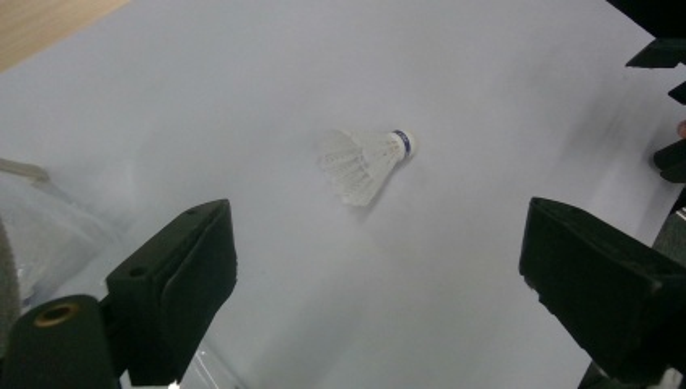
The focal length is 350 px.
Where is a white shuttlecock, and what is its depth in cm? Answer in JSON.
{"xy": [361, 158], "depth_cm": 30.0}
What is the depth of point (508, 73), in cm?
36.0
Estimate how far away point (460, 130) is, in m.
0.331
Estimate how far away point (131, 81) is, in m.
0.288
